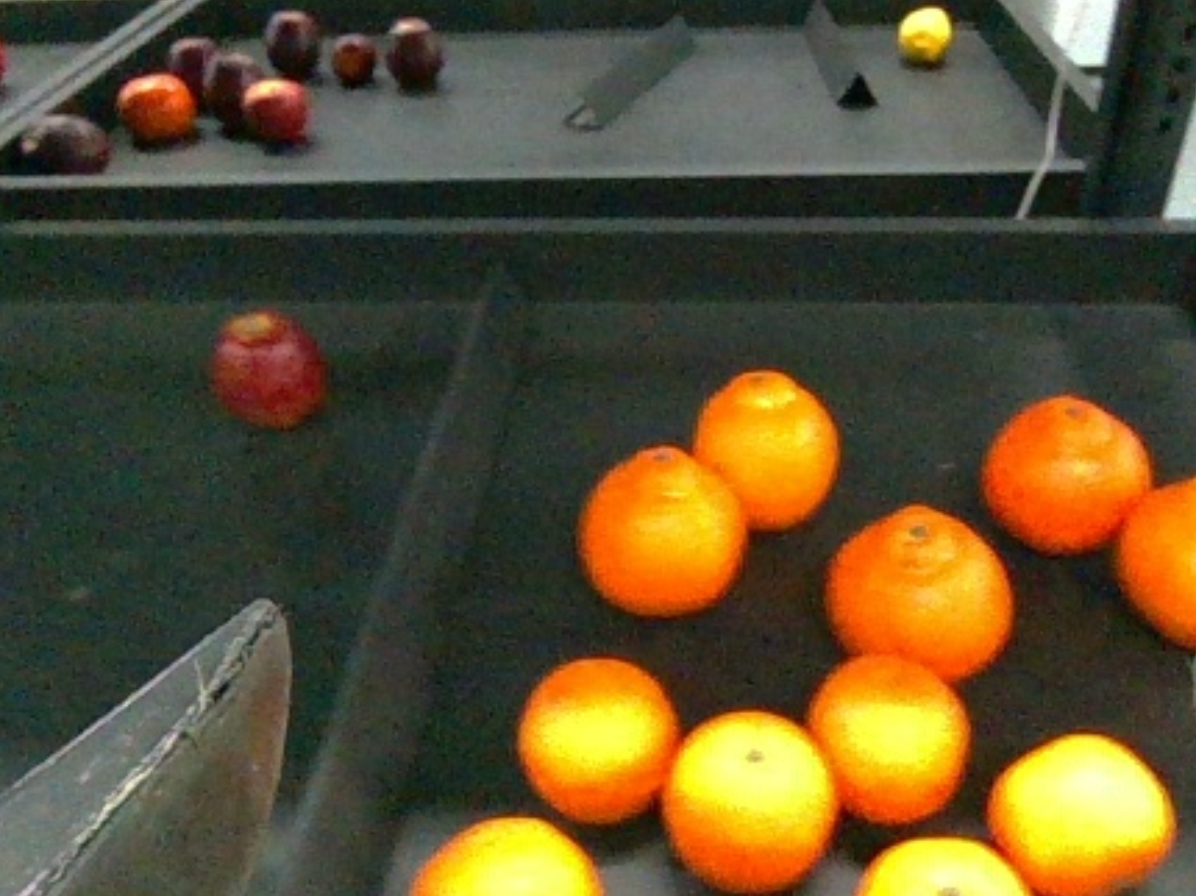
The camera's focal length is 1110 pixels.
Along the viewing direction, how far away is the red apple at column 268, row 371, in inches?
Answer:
31.5 inches
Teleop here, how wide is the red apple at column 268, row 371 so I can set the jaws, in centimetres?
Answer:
8.1 centimetres
